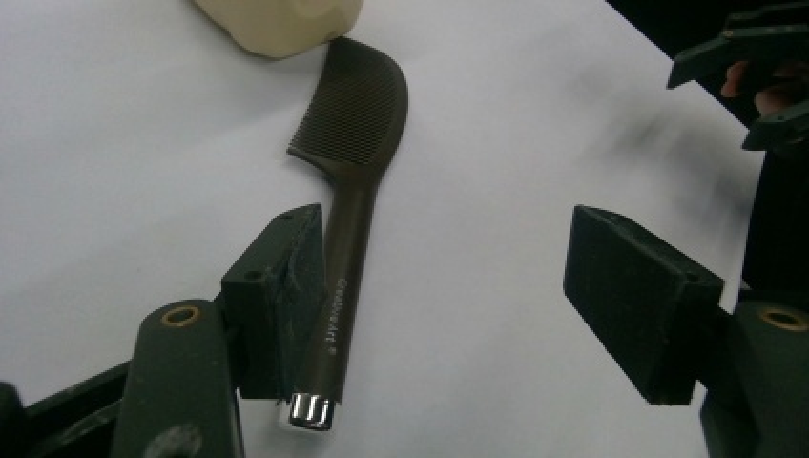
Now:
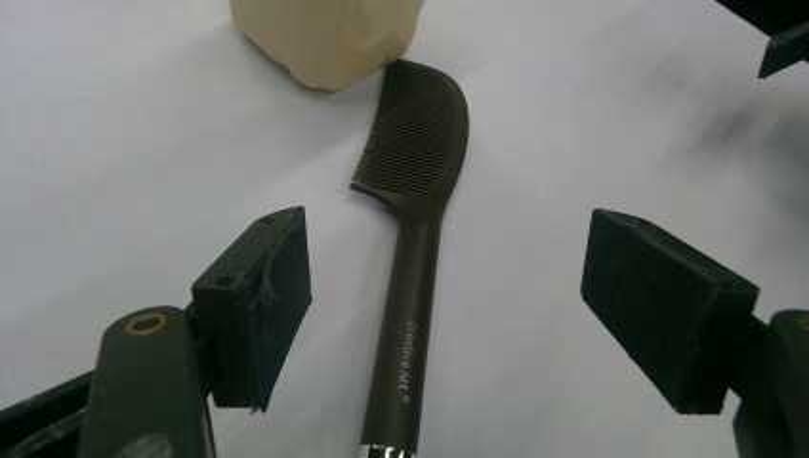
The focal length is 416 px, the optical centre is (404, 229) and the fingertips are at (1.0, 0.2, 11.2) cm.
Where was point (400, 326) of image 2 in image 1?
[330, 283]
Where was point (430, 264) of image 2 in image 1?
[363, 227]
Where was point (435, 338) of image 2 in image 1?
[365, 301]
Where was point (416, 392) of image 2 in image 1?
[343, 346]
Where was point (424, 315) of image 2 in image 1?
[354, 274]
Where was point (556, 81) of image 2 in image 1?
[491, 76]
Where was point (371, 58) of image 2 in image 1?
[315, 30]
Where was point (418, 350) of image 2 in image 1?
[347, 305]
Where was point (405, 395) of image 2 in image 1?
[332, 348]
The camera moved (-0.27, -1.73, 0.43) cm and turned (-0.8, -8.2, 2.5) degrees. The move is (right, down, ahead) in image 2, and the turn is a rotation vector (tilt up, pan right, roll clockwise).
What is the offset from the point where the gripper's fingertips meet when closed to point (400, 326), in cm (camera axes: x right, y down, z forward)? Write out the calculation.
Match in image 1: (330, 283)
Lens distortion: small
With the camera's turn undone = (330, 283) rotated by (0.8, 8.2, -2.5) degrees = (393, 278)
Disparity in y = 278 − 326 = -48 px
Pixels from centre = 278 − 229 = 49 px
Depth = (focal length × move down − pixels from centre × move ahead) ÷ disparity = (416 × (-1.73) − 49 × 0.43) ÷ (-48) = (-719.68 − 21.07) ÷ (-48) = -740.75 ÷ (-48) = 15.4 cm
Right of the camera = (x − centre x) × depth ÷ focal length = (400 − 404) × 15.4 ÷ 416 = -0.1 cm
Down from the camera = (y − centre y) × depth ÷ focal length = (326 − 229) × 15.4 ÷ 416 = 3.6 cm
Offset = (right, down, depth) − fingertips = (-0.1, 3.6, 15.4) − (1.0, 0.2, 11.2) = (-1.1, 3.4, 4.2) cm
Between the fingers? no
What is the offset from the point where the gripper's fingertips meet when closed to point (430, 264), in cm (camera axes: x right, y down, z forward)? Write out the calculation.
Match in image 1: (363, 227)
Lens distortion: small
With the camera's turn undone = (363, 227) rotated by (0.8, 8.2, -2.5) degrees = (422, 222)
Disparity in y = 222 − 264 = -42 px
Pixels from centre = 222 − 229 = -7 px
Depth = (focal length × move down − pixels from centre × move ahead) ÷ disparity = (416 × (-1.73) − (-7) × 0.43) ÷ (-42) = (-719.68 − (-3.01)) ÷ (-42) = -716.67 ÷ (-42) = 17.1 cm
Right of the camera = (x − centre x) × depth ÷ focal length = (430 − 404) × 17.1 ÷ 416 = 1.1 cm
Down from the camera = (y − centre y) × depth ÷ focal length = (264 − 229) × 17.1 ÷ 416 = 1.4 cm
Offset = (right, down, depth) − fingertips = (1.1, 1.4, 17.1) − (1.0, 0.2, 11.2) = (0.1, 1.2, 5.9) cm
Between the fingers? no
